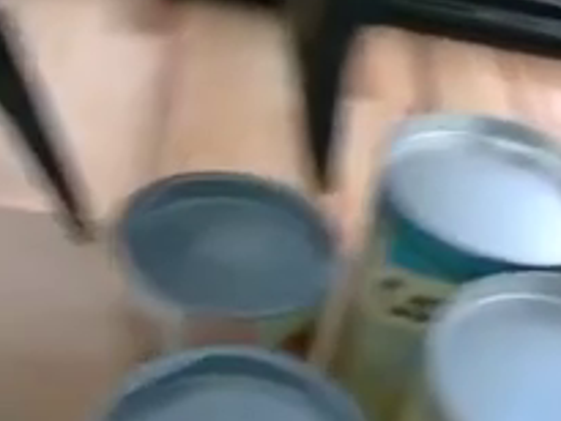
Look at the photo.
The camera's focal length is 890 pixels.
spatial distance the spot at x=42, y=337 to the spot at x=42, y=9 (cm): 30.4
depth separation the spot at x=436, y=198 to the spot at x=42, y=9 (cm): 32.9
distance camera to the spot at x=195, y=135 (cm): 48.5
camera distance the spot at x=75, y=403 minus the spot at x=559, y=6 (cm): -38.4
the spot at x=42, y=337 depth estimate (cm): 30.3
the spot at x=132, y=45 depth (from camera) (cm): 54.6
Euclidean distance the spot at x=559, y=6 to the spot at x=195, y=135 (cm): 33.4
